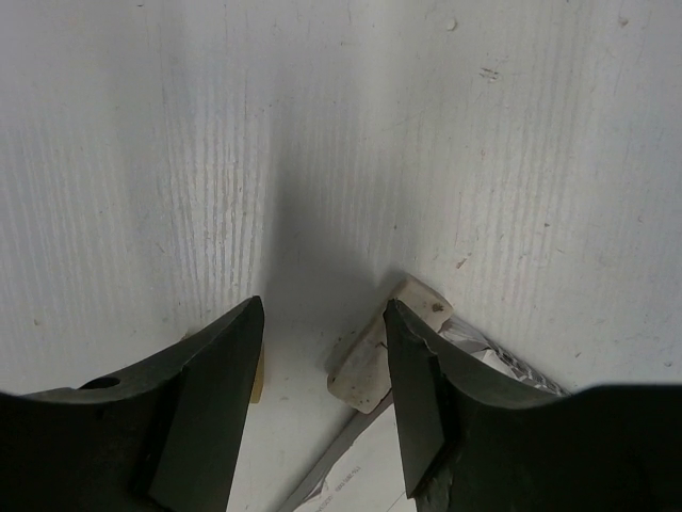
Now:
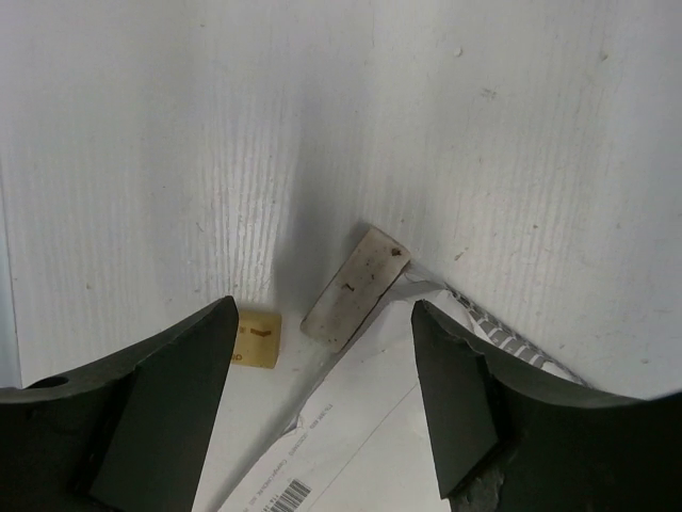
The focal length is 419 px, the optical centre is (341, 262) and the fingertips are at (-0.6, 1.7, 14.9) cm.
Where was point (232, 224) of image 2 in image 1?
[198, 242]
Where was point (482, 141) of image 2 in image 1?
[483, 130]
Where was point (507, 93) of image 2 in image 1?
[511, 71]
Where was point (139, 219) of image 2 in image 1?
[85, 242]
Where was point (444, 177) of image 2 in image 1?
[441, 173]
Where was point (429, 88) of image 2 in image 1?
[419, 68]
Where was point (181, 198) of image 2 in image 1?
[136, 216]
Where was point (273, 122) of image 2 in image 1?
[236, 119]
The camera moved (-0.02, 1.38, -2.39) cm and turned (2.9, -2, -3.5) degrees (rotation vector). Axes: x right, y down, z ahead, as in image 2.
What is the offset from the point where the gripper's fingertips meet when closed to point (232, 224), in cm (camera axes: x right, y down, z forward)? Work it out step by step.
In image 1: (198, 242)
Lens distortion: small
Corrected for the turn = (198, 242) rotated by (-2.9, 2, 3.5) degrees = (215, 255)
Disparity in y = 255 - 224 = 31 px
Pixels from centre = 255 - 262 = -7 px
Depth = (focal length × move down - pixels from centre × move ahead) / disparity = (419 × 1.38 - (-7) × (-2.39)) / 31 = (578.22 - 16.73) / 31 = 561.49 / 31 = 18.1 cm
Right of the camera = (x - centre x) × depth / focal length = (232 - 341) × 18.1 / 419 = -4.7 cm
Down from the camera = (y - centre y) × depth / focal length = (224 - 262) × 18.1 / 419 = -1.6 cm
Offset = (right, down, depth) - fingertips = (-4.7, -1.6, 18.1) - (-0.6, 1.7, 14.9) = (-4.1, -3.3, 3.2) cm
Between the fingers? no
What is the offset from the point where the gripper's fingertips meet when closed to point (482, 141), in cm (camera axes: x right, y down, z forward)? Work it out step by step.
In image 1: (483, 130)
Lens distortion: small
Corrected for the turn = (483, 130) rotated by (-2.9, 2, 3.5) degrees = (505, 161)
Disparity in x = 505 - 482 = 23 px
Pixels from centre = 505 - 341 = 164 px
Depth = (focal length × move right - pixels from centre × move ahead) / disparity = (419 × (-0.02) - 164 × (-2.39)) / 23 = (-8.38 - (-391.96)) / 23 = 383.58 / 23 = 16.7 cm
Right of the camera = (x - centre x) × depth / focal length = (482 - 341) × 16.7 / 419 = 5.6 cm
Down from the camera = (y - centre y) × depth / focal length = (141 - 262) × 16.7 / 419 = -4.8 cm
Offset = (right, down, depth) - fingertips = (5.6, -4.8, 16.7) - (-0.6, 1.7, 14.9) = (6.2, -6.5, 1.8) cm
Between the fingers? no
